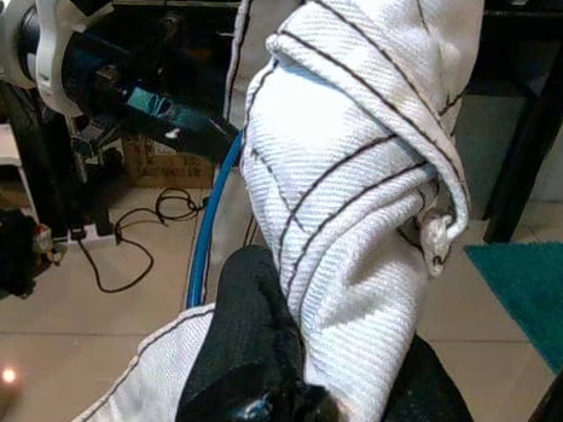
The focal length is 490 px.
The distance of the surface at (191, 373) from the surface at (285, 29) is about 5.2 centimeters.
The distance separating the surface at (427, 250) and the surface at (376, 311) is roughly 1.4 centimeters.
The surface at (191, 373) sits 6.2 centimeters from the camera.
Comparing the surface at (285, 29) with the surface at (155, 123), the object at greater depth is the surface at (155, 123).
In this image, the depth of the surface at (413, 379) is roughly 6.1 centimeters.
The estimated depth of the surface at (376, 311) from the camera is 6.1 centimeters.
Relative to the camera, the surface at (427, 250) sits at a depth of 6.9 centimeters.
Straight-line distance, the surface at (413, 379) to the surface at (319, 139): 3.4 centimeters.
